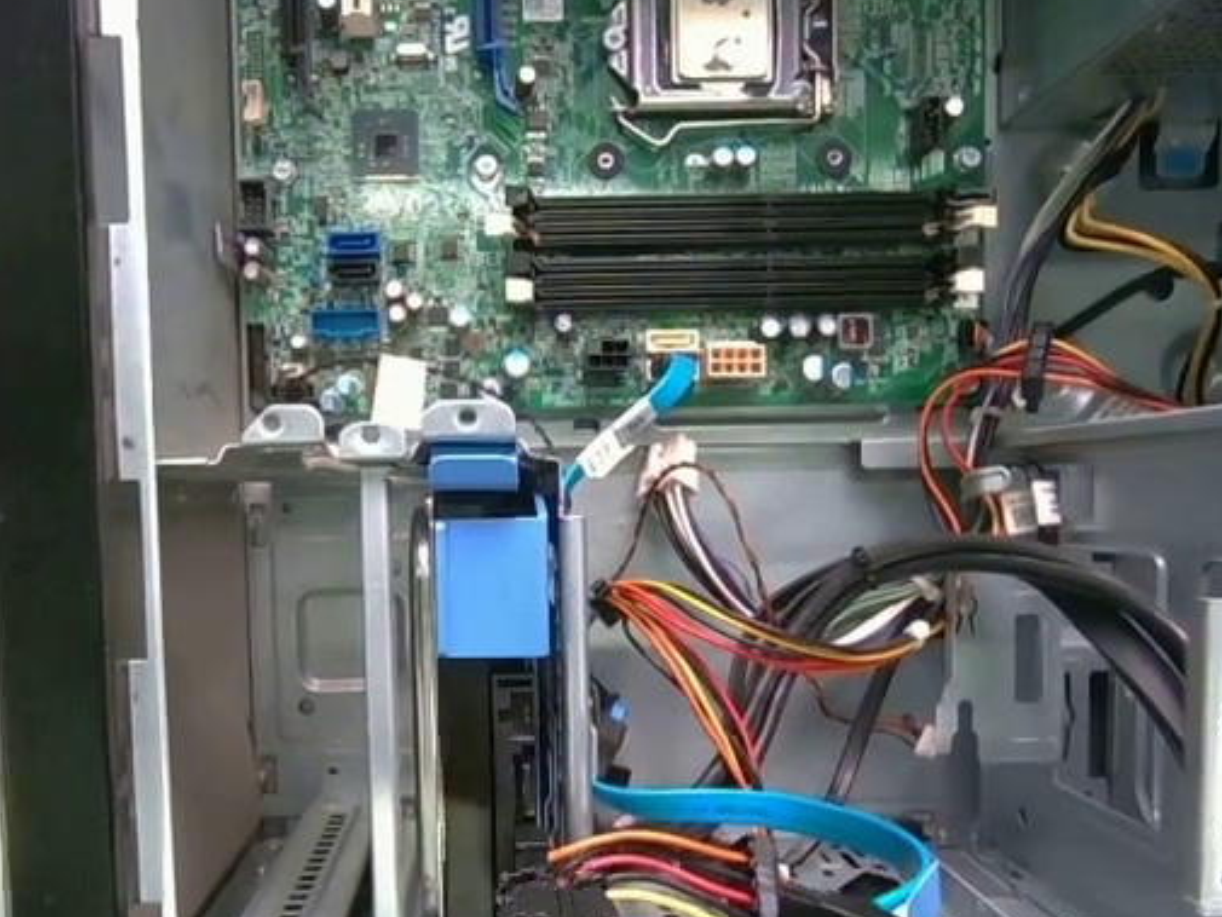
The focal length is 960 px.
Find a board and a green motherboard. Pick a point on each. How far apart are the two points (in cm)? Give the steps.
Board: pixel (320, 168), depth ≈ 31.6 cm
Green motherboard: pixel (531, 177), depth ≈ 31.6 cm
Gap in the image plane ≈ 7.0 cm
Depth gap = 31.6 − 31.6 = 0.0 cm
Straight-line distance = √(gap in the image plane² + depth gap²) = √(7.0² + 0.0²) = 7.0 cm
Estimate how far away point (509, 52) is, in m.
0.314
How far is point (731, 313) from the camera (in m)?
0.318
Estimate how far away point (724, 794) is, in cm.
22.8
